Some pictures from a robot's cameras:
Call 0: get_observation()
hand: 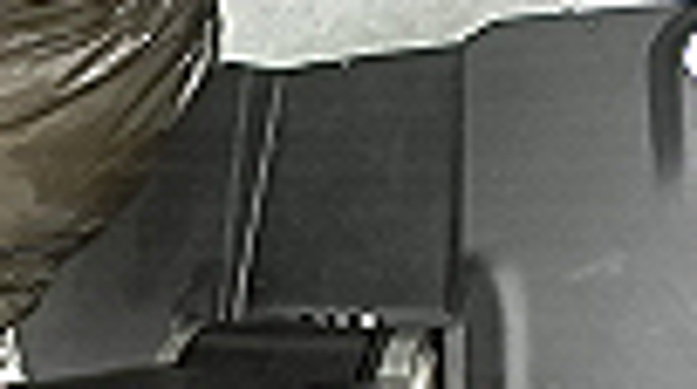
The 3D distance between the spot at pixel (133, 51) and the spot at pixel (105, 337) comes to 28.3 cm.
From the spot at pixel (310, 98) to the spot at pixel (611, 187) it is 26.6 cm.
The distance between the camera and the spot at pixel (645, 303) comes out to 37.8 cm.
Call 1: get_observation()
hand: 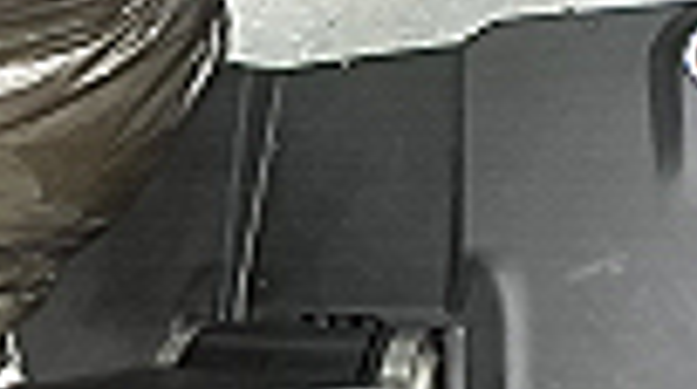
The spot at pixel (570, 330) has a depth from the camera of 38.2 cm.
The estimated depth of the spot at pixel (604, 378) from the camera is 37.1 cm.
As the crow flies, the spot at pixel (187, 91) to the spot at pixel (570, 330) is 28.4 cm.
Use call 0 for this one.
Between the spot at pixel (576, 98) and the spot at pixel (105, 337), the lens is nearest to the spot at pixel (576, 98).
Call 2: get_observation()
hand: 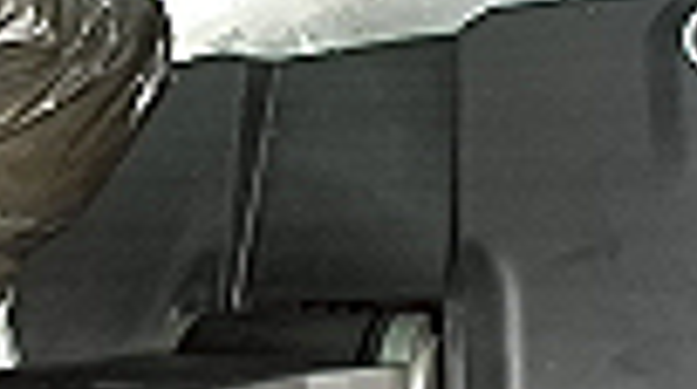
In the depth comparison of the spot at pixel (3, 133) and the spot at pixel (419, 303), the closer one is the spot at pixel (3, 133).
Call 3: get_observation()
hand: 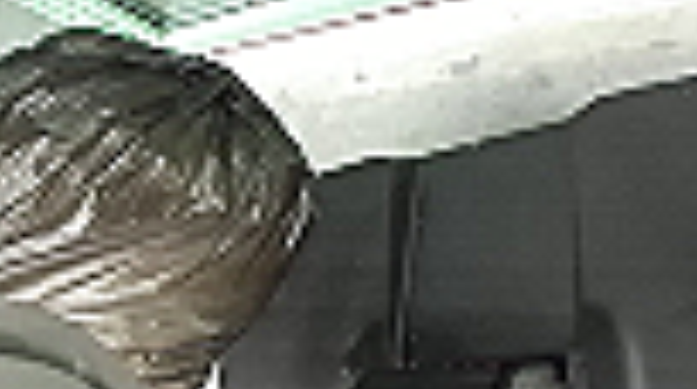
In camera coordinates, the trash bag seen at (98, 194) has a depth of 34.0 cm.
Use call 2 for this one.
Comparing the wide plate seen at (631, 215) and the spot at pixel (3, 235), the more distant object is the wide plate seen at (631, 215).
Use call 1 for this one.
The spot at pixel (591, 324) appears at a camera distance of 38.0 cm.
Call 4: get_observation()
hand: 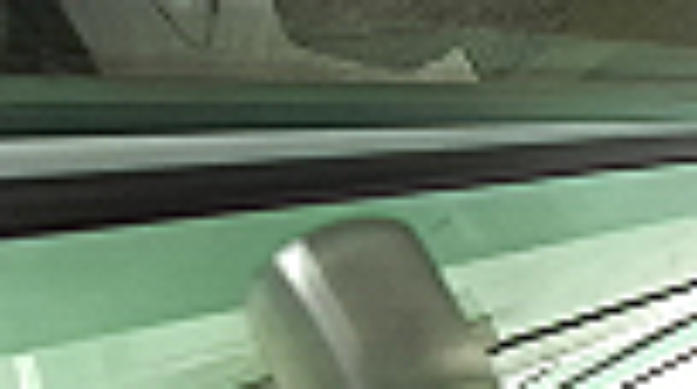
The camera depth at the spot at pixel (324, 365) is 9.9 cm.
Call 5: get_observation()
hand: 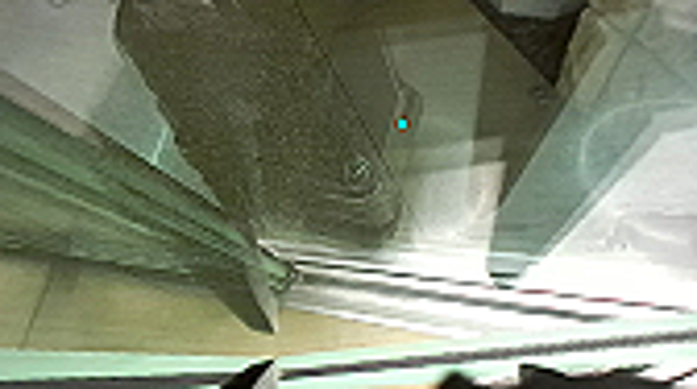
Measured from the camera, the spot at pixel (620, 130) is 21.2 cm away.
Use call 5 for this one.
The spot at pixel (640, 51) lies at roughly 17.1 cm from the camera.
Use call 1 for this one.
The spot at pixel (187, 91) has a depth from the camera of 39.6 cm.
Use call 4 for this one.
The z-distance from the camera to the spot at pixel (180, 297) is 14.7 cm.
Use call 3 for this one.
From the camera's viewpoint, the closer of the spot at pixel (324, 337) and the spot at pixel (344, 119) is the spot at pixel (324, 337).
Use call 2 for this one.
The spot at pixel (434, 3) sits 78.1 cm from the camera.
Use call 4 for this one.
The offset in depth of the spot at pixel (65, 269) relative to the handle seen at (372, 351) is 2.7 cm.
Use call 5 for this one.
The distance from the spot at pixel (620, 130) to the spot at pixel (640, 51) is 5.4 cm.
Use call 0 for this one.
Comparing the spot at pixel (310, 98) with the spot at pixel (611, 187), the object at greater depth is the spot at pixel (310, 98).
